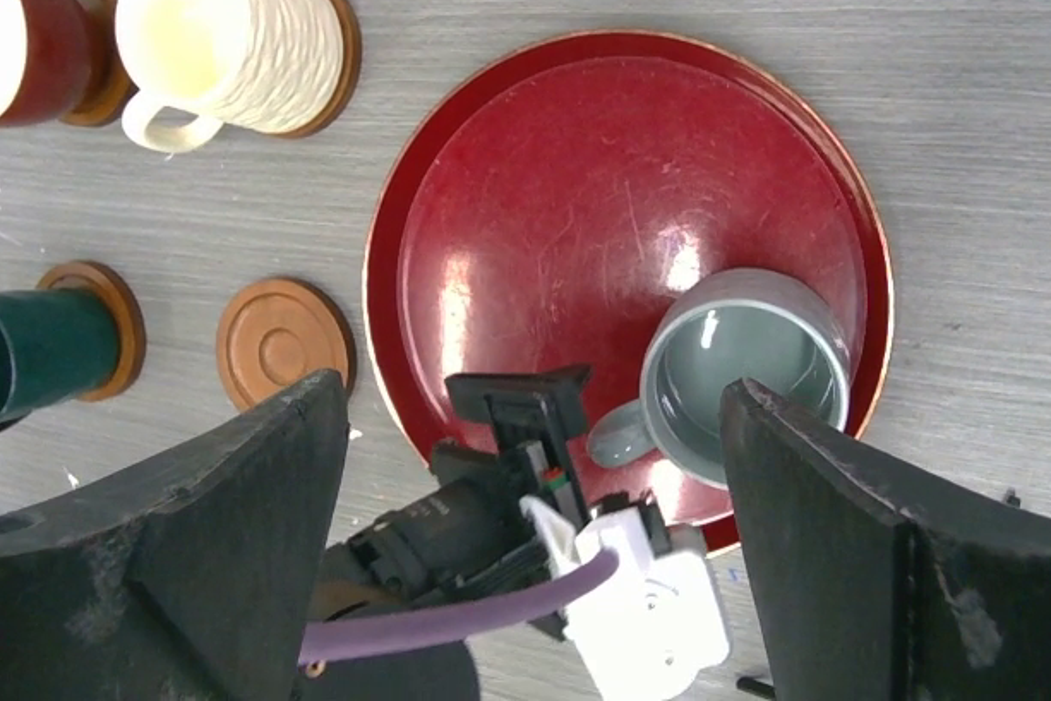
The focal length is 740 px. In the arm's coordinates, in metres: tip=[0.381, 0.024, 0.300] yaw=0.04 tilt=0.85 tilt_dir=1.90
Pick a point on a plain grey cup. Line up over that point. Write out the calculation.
Plain grey cup: pixel (750, 328)
Where the gripper would land: (678, 305)
Gap right in the image ≈ 0.030 m
Gap up in the image ≈ -0.016 m
Image right, in the arm's axes = (cos(yaw), sin(yaw)) = (cos(0.04), sin(0.04)) = (0.999, 0.040)
Image up, in the arm's axes = (-sin(yaw), cos(yaw)) = (-0.040, 0.999)
Move = gap right × image right + gap up × image up = 0.030 × (0.999, 0.040) + (-0.016) × (-0.040, 0.999) = (0.031, -0.015) m
New position = tip + move = (0.381, 0.024) + (0.031, -0.015) = (0.412, 0.009) m
Distance to move = √(0.031² + (-0.015)²) = 0.034 m
Already lined up (within 0.02 m)? 0.034 ≥ 0.02, so no
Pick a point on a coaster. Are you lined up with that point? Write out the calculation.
Coaster: pixel (285, 336)
Where the gripper would land: (678, 305)
Gap right in the image ≈ -0.278 m
Gap up in the image ≈ -0.034 m
Image right, in the arm's axes = (cos(yaw), sin(yaw)) = (cos(0.04), sin(0.04)) = (0.999, 0.040)
Image up, in the arm's axes = (-sin(yaw), cos(yaw)) = (-0.040, 0.999)
Move = gap right × image right + gap up × image up = -0.278 × (0.999, 0.040) + (-0.034) × (-0.040, 0.999) = (-0.276, -0.045) m
New position = tip + move = (0.381, 0.024) + (-0.276, -0.045) = (0.105, -0.021) m
Distance to move = √((-0.276)² + (-0.045)²) = 0.280 m
Lined up (within 0.02 m)? 0.280 ≥ 0.02, so no
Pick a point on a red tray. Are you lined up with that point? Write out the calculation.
Red tray: pixel (618, 168)
Where the gripper would land: (678, 305)
Gap right in the image ≈ -0.045 m
Gap up in the image ≈ 0.072 m
Image right, in the arm's axes = (cos(yaw), sin(yaw)) = (cos(0.04), sin(0.04)) = (0.999, 0.040)
Image up, in the arm's axes = (-sin(yaw), cos(yaw)) = (-0.040, 0.999)
Move = gap right × image right + gap up × image up = -0.045 × (0.999, 0.040) + 0.072 × (-0.040, 0.999) = (-0.048, 0.070) m
New position = tip + move = (0.381, 0.024) + (-0.048, 0.070) = (0.333, 0.094) m
Distance to move = √((-0.048)² + 0.070²) = 0.085 m
Lined up (within 0.02 m)? 0.085 ≥ 0.02, so no
